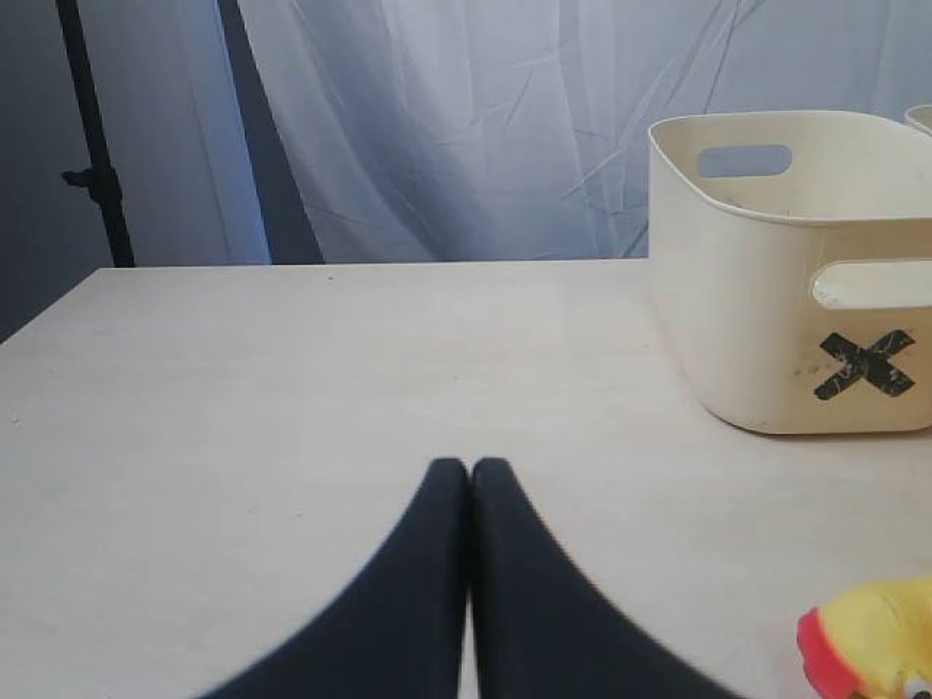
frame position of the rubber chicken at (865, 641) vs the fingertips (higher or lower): lower
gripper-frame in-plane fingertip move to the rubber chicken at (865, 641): 154 millimeters right and 144 millimeters down
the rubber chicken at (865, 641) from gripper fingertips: 241 millimeters
